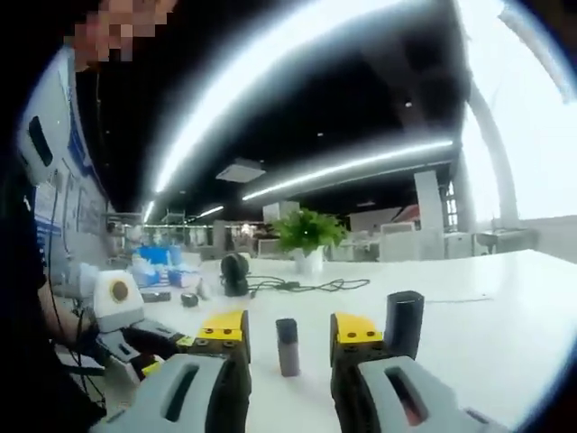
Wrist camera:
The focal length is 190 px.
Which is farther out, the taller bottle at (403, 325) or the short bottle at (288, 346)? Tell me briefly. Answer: Looks like the short bottle.
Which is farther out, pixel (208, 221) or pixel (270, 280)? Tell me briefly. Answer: Looks like pixel (208, 221).
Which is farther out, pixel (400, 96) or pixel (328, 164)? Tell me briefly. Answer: Looks like pixel (328, 164).
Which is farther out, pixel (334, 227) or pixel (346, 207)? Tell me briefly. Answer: Looks like pixel (346, 207).
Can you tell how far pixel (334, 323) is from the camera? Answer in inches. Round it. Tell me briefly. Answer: It's about 4 inches away.
